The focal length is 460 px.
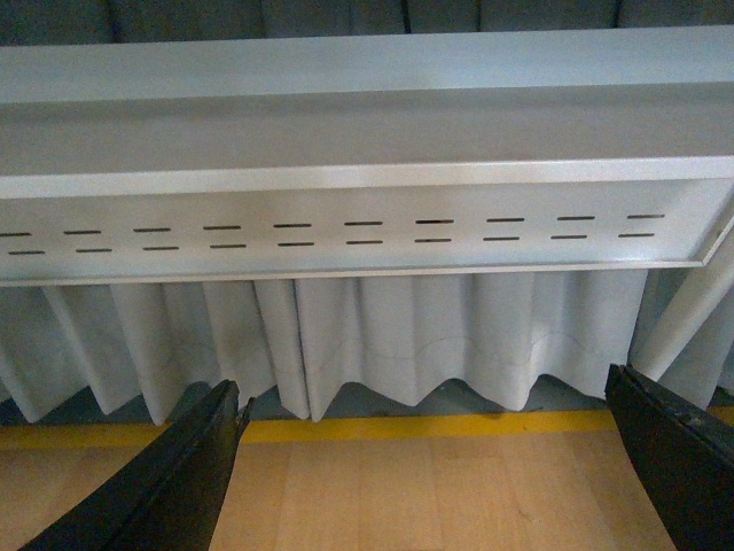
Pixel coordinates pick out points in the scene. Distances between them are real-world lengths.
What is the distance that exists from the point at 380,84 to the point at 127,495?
0.535 meters

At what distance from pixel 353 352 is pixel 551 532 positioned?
0.387 m

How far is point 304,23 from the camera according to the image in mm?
507

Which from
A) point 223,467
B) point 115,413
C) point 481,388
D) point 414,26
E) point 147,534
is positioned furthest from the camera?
point 115,413

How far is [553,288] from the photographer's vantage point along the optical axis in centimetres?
74.2

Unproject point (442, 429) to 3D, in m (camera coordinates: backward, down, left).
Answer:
(-0.819, 0.267, -0.134)

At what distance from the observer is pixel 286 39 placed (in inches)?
19.65

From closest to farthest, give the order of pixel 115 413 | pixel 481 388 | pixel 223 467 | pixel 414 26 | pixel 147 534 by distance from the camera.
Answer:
pixel 147 534, pixel 223 467, pixel 414 26, pixel 481 388, pixel 115 413

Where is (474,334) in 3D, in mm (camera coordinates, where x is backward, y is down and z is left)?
(-736, 86, -172)

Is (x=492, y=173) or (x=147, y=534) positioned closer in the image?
(x=147, y=534)

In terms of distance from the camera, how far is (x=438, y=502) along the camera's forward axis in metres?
0.689

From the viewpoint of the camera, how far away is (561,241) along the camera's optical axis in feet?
1.821

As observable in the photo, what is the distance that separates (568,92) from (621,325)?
376 mm

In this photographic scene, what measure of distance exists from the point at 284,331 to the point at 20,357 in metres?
0.412

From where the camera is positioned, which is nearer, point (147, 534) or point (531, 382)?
point (147, 534)

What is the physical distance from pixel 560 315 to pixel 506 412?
214 millimetres

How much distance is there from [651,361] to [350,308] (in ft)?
1.536

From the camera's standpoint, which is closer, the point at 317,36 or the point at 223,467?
the point at 223,467

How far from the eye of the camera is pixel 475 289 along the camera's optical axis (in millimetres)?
702

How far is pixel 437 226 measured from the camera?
538mm

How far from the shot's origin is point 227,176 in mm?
407

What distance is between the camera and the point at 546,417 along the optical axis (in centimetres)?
82.9

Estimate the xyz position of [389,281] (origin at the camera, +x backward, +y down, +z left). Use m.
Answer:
(-0.667, 0.001, -0.032)
